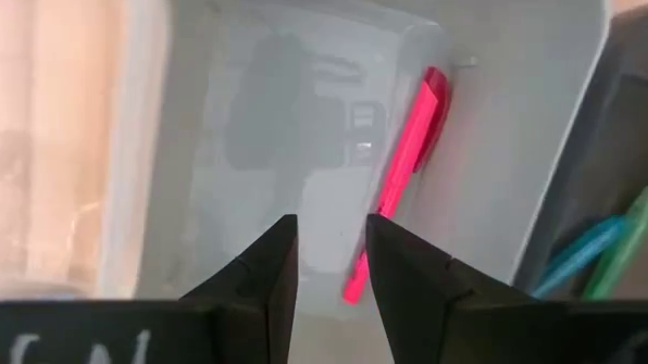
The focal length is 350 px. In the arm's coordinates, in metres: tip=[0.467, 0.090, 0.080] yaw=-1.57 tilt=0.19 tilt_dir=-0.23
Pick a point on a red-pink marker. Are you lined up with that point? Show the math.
Red-pink marker: at (403, 168)
Going straight down, the gripper lands at: (315, 182)
Offset right in the picture ≈ 0.046 m
Offset up in the picture ≈ 0.007 m
Picture right, in the arm's axes = (cos(yaw), sin(yaw)) = (cos(-1.57), sin(-1.57)) = (0.001, -1.000)
Picture up, in the arm's axes = (-sin(yaw), cos(yaw)) = (1.000, 0.001)
Move = offset right × picture right + offset up × picture up = 0.046 × (0.001, -1.000) + 0.007 × (1.000, 0.001) = (0.007, -0.046) m
New position = tip + move = (0.467, 0.090) + (0.007, -0.046) = (0.474, 0.044) m
Distance to move = √(0.007² + (-0.046)²) = 0.047 m
Lined up (within 0.02 m)? 0.047 ≥ 0.02, so no
